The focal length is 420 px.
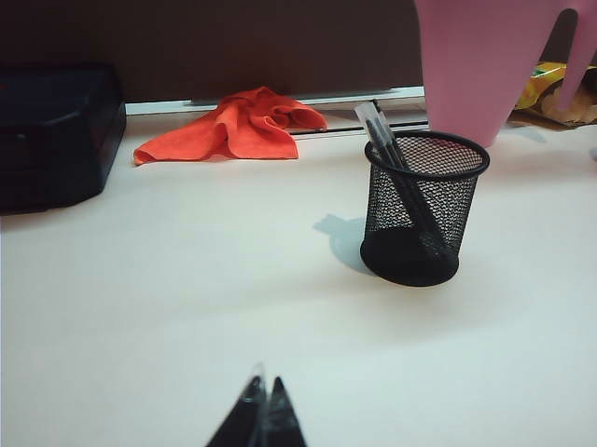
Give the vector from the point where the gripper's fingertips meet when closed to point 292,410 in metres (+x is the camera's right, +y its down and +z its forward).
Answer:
(0.001, 0.070, 0.151)

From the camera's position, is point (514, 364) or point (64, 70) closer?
point (514, 364)

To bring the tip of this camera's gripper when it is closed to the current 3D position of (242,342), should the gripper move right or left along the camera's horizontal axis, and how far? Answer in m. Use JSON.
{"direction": "left", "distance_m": 0.034}

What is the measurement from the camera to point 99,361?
274 millimetres

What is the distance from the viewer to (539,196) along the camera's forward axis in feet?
1.52

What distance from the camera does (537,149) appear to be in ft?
1.88

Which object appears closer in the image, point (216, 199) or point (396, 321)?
point (396, 321)

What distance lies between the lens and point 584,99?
0.67 metres

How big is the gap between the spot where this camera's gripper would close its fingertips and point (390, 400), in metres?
0.18

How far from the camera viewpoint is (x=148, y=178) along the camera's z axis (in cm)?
49.5

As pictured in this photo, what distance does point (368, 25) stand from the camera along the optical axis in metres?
0.67

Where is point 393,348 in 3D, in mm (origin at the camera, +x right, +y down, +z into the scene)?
(58, 83, 283)

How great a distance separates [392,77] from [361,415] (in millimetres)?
619

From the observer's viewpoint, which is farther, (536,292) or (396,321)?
(536,292)

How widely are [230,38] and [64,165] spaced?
1.107 feet

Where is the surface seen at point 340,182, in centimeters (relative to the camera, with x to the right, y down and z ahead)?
(3.9, -5.0, 49.0)

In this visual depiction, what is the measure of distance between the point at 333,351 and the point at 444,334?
0.08m

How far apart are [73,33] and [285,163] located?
1.176ft

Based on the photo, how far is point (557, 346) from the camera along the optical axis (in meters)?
0.29

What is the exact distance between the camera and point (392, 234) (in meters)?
0.33

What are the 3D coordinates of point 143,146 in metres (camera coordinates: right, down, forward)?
(-0.206, -0.098, 0.535)

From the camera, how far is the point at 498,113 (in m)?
0.55

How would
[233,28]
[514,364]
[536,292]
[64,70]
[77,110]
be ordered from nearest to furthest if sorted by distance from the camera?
[514,364] < [536,292] < [77,110] < [64,70] < [233,28]

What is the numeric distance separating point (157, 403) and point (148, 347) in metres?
0.04

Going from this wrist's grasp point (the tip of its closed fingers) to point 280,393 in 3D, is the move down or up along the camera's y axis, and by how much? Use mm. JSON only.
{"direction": "down", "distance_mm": 64}

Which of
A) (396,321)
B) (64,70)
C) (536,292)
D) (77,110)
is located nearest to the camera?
(396,321)

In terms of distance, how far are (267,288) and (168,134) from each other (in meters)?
0.33
